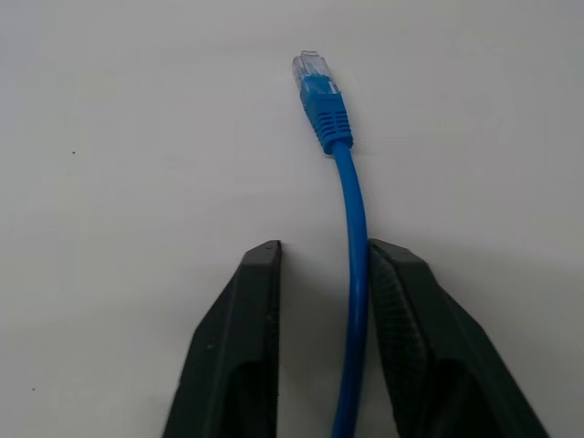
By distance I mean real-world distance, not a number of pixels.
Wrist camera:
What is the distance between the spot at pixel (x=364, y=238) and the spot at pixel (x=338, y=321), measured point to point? ~2.3 centimetres
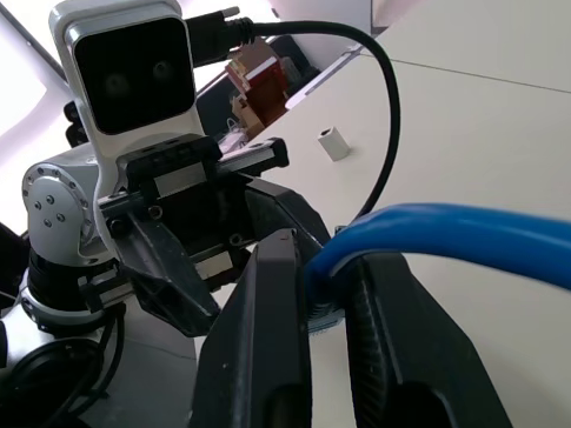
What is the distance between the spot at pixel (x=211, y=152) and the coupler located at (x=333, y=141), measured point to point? ~38.5 centimetres
